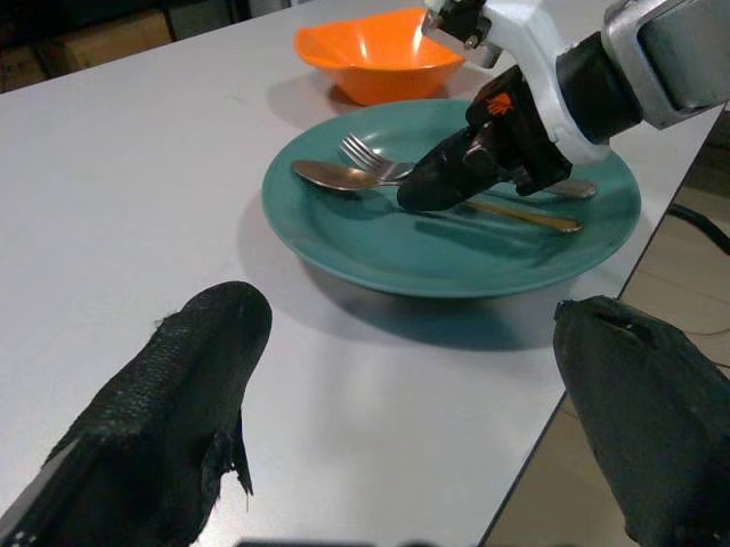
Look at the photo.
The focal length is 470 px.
Determine whether point 501,496 is positioned at a distance of less than 100 mm from the camera.
A: No
B: Yes
-> A: No
From this vantage point, how far off is point 300,373?
A: 20 mm
B: 217 mm
C: 99 mm
D: 45 mm
-> B: 217 mm
What distance separates point 542,25 from point 118,137?
A: 383 mm
B: 834 mm
-> A: 383 mm
